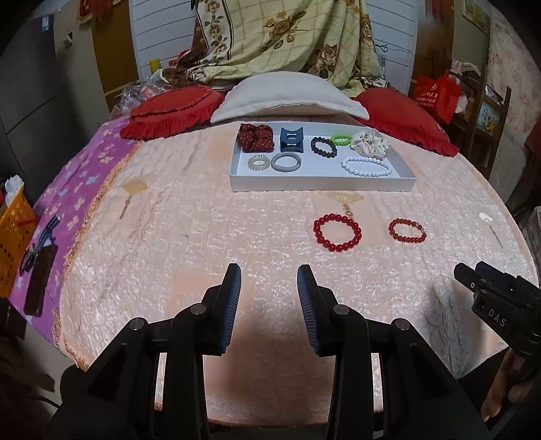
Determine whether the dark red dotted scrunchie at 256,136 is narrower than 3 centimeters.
Nope
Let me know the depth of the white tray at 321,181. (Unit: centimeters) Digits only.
31.6
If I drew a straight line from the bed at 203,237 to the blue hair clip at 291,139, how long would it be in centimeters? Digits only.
26.4
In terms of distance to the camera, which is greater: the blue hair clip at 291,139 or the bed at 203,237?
blue hair clip
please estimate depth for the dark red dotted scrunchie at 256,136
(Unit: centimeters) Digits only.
41.1
